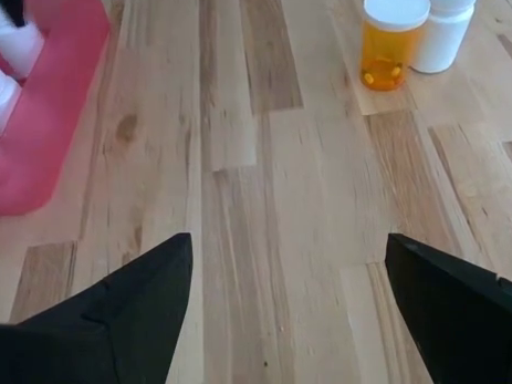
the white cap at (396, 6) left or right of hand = right
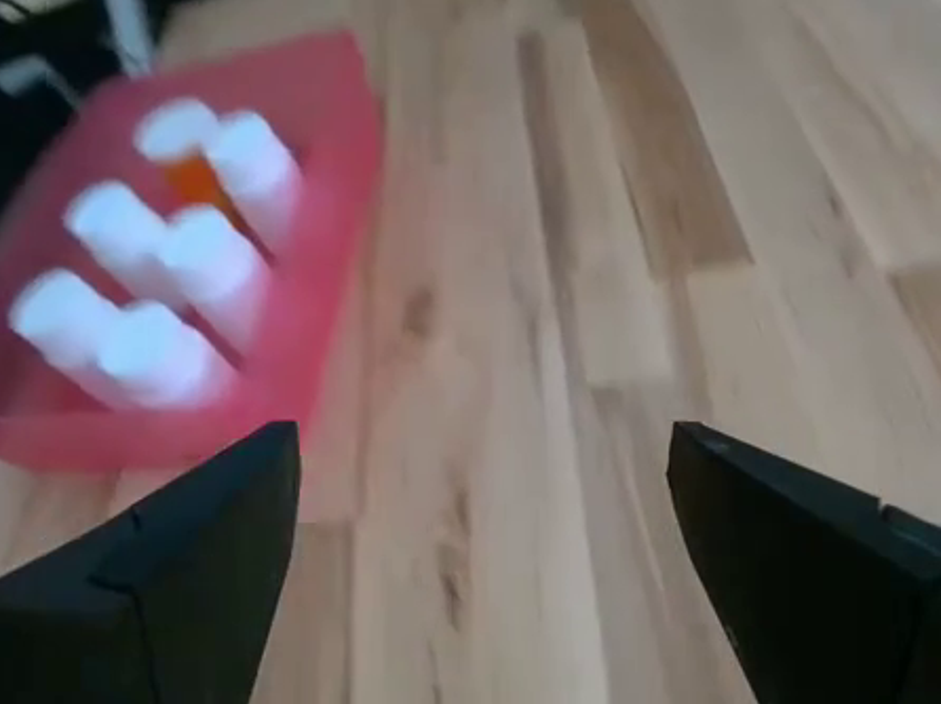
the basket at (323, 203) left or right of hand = left
